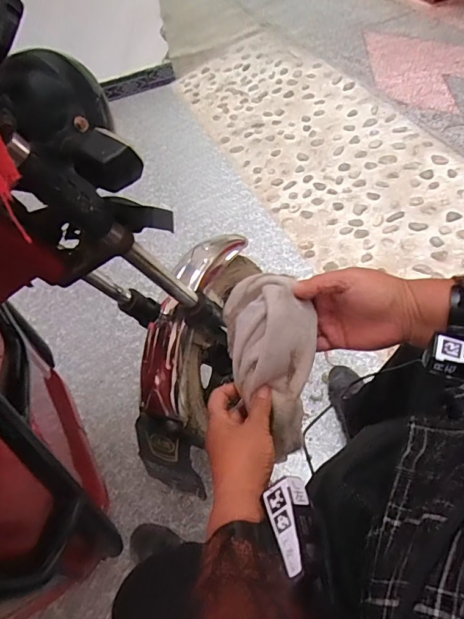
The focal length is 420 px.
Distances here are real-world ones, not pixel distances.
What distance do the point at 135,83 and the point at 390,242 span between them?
172.3 centimetres

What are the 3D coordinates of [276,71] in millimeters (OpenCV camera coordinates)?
(224, -1208, 2152)

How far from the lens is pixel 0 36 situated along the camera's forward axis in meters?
0.413

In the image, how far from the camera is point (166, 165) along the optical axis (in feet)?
6.192

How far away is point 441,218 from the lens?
137.3 centimetres

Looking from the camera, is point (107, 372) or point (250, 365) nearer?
point (250, 365)

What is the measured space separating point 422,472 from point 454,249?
117.4 cm

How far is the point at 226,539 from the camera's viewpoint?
1.036ft

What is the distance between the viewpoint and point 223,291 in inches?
35.47

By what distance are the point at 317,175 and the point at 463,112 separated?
0.630 metres

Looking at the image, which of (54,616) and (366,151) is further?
(366,151)

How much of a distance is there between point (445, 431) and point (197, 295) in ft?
1.633

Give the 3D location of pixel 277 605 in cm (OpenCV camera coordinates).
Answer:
(3.0, 19.3, 27.7)

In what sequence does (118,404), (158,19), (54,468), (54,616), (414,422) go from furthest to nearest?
(158,19)
(118,404)
(54,616)
(54,468)
(414,422)

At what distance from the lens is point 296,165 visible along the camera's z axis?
1.712m

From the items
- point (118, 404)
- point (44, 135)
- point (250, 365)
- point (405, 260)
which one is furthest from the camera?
point (405, 260)

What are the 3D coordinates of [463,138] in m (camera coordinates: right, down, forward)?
(0.840, -0.621, 1.541)

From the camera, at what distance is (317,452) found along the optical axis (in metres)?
1.046

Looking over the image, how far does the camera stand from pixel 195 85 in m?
2.315

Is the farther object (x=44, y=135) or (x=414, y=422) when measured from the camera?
(x=44, y=135)

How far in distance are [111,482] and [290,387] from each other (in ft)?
2.571

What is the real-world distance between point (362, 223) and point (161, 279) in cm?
99.2

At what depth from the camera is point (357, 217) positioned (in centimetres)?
146.9
